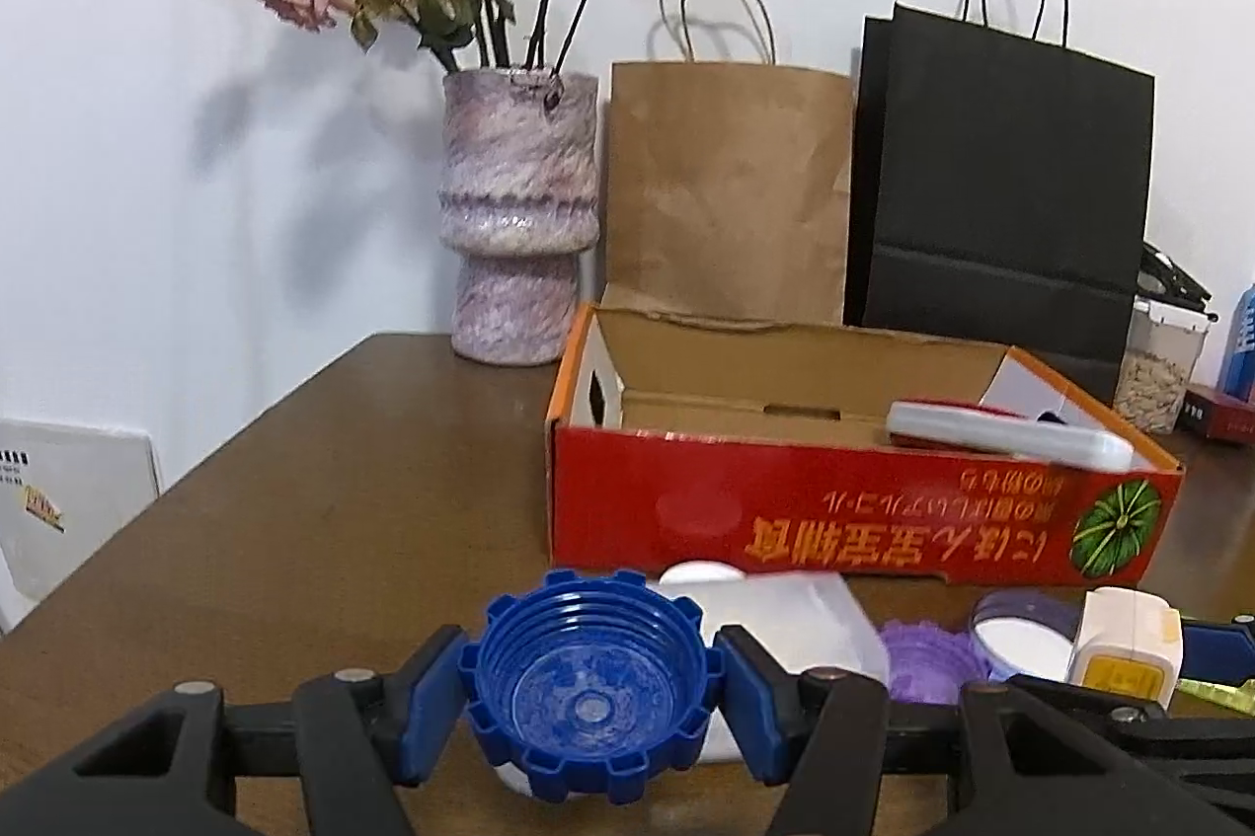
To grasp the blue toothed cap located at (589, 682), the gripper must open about 1.9in.
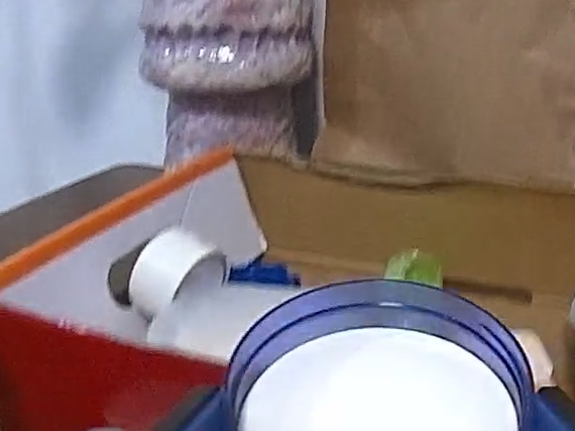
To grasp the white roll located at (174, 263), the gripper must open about 1.7in.
